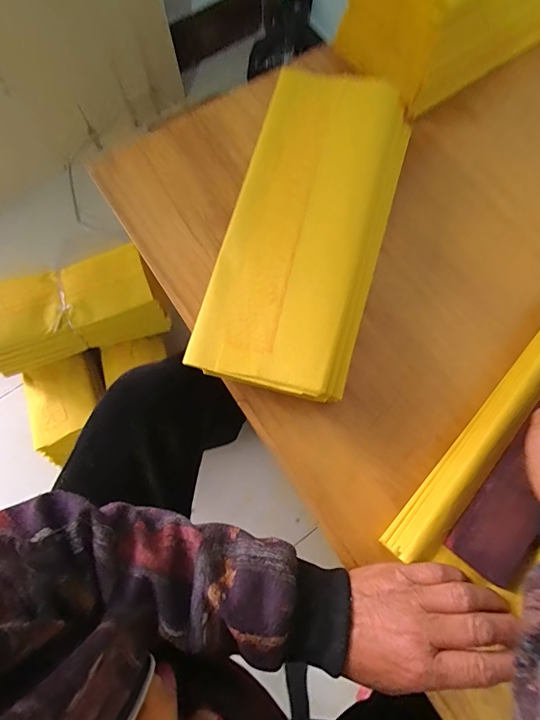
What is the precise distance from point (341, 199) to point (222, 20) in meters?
1.026

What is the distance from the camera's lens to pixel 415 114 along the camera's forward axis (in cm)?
47.0

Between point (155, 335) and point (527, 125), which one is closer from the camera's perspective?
point (527, 125)

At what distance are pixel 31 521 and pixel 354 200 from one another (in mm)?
353

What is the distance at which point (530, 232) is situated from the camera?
414mm

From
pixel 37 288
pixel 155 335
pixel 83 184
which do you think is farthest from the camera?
pixel 83 184

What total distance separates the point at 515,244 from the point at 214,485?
608 mm

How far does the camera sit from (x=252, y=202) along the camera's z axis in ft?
1.250

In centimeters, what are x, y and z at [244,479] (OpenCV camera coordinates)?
(-4.8, 22.8, 77.8)

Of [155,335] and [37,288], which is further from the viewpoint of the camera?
[155,335]

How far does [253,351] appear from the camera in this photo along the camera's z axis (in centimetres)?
33.6

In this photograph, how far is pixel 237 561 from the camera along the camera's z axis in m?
0.296

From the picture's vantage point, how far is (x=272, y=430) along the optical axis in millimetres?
384

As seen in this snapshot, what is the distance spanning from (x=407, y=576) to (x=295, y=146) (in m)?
0.379

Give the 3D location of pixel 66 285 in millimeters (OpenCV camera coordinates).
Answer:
(-333, -122, 665)

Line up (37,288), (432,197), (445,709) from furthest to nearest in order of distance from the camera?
(37,288), (432,197), (445,709)

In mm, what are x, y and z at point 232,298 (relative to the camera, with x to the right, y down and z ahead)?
(-33, -53, 353)

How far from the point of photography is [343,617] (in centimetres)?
28.4

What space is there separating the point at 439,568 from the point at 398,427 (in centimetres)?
12.1

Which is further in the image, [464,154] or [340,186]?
[464,154]

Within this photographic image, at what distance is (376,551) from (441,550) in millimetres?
56

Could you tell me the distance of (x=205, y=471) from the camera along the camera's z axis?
0.751m

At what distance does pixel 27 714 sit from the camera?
0.525ft
